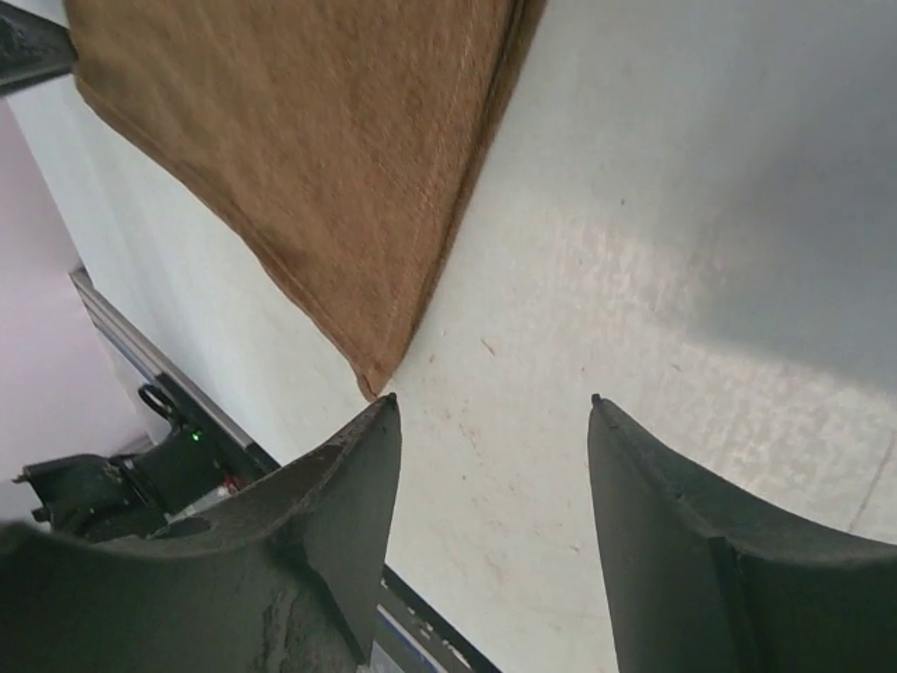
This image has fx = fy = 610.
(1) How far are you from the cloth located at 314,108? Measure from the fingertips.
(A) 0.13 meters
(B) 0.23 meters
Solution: A
